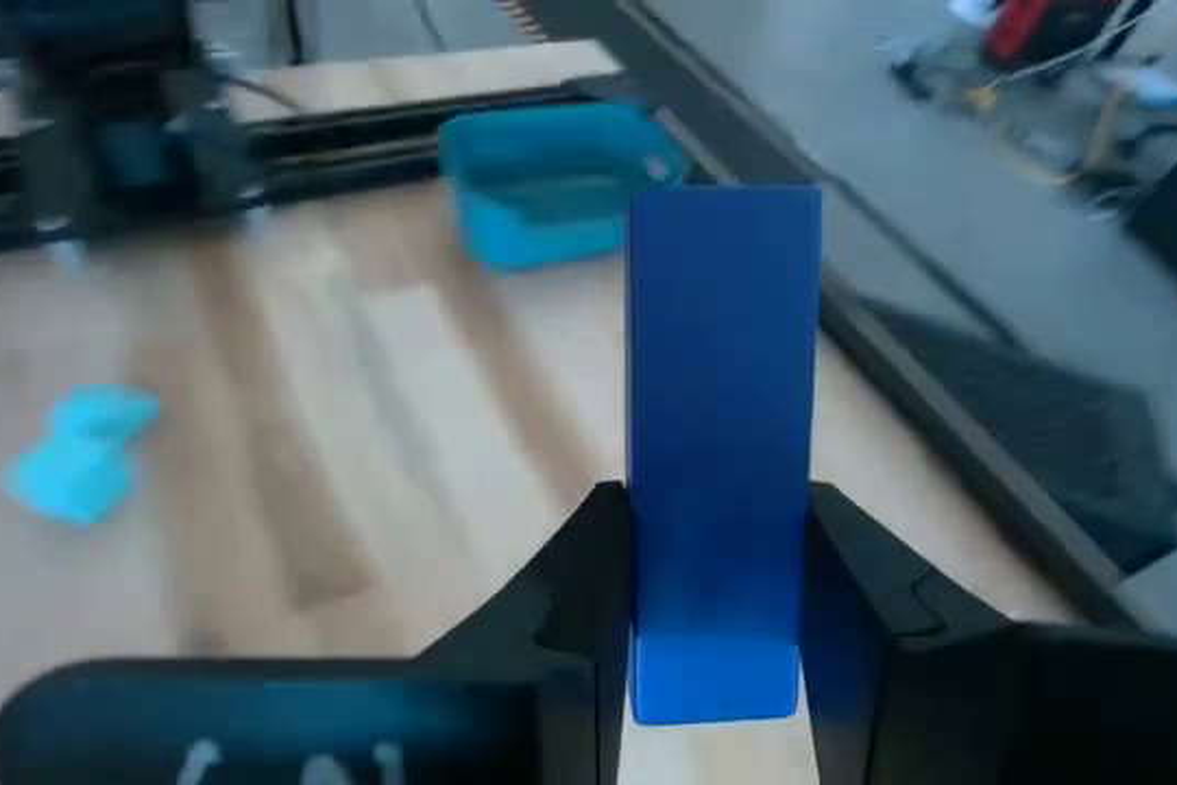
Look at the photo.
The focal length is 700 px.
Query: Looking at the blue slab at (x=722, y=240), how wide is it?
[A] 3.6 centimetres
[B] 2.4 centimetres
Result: B
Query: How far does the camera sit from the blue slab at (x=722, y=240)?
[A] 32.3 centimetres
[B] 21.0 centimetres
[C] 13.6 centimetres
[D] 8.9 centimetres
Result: D
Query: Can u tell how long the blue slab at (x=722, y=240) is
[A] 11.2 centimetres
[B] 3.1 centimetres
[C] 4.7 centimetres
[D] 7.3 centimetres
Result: D
